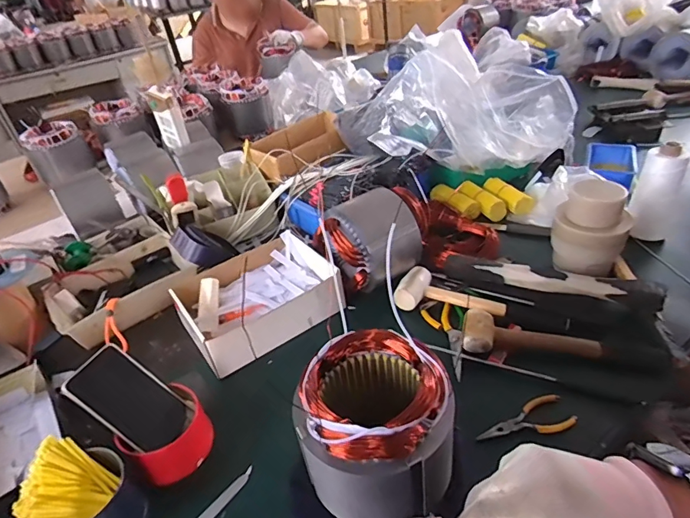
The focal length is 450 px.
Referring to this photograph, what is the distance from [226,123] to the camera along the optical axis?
4.967ft

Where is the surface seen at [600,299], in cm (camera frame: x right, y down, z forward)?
(39.4, 6.2, 68.8)

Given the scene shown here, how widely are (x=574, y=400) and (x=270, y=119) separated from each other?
1280 mm

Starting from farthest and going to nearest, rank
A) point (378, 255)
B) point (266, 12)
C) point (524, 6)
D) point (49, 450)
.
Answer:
point (524, 6)
point (266, 12)
point (378, 255)
point (49, 450)

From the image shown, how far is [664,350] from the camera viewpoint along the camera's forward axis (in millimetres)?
615

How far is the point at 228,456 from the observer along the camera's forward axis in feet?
1.865

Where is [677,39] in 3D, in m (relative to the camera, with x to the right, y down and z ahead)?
(1.111, -0.733, 1.489)

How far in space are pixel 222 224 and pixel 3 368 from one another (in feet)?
1.456

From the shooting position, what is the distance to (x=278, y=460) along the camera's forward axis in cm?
54.1

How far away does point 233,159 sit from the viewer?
966 mm

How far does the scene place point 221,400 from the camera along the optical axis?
2.083ft

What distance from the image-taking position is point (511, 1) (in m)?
2.362

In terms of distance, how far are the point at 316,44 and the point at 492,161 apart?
1509 mm

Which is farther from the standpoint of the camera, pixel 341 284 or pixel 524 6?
pixel 524 6

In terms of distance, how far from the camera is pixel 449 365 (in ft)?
2.094

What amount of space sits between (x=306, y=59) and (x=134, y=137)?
690 mm

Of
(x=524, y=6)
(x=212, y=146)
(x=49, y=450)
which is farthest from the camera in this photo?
(x=524, y=6)

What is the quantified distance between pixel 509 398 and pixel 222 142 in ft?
3.946

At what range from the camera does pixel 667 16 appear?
1.580 m

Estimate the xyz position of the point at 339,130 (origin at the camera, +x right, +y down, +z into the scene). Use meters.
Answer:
(-0.013, -0.305, 1.055)

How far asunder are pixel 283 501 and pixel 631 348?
508 mm

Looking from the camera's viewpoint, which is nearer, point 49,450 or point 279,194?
point 49,450

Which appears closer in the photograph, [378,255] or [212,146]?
[378,255]
